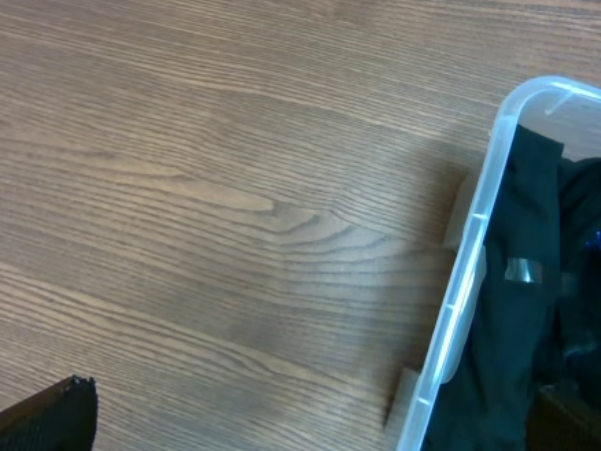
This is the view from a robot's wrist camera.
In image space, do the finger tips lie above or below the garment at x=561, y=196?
Below
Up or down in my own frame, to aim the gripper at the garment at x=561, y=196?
Down
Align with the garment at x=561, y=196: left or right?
Right
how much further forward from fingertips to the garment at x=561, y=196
20.0 cm
